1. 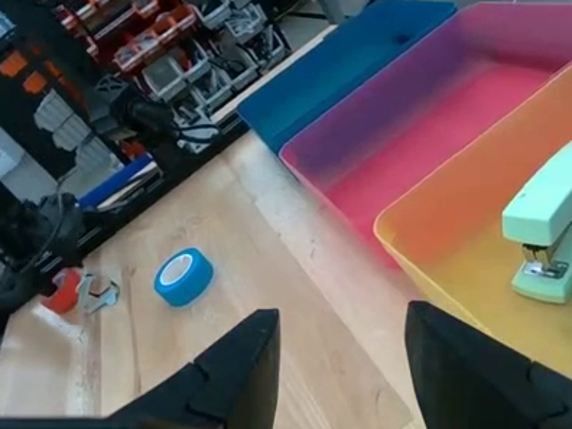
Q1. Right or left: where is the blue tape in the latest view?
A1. left

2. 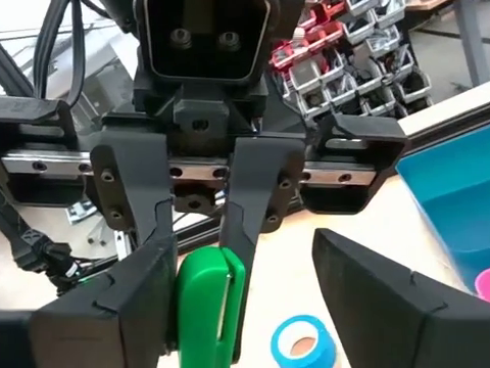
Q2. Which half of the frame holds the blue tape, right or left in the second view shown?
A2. right

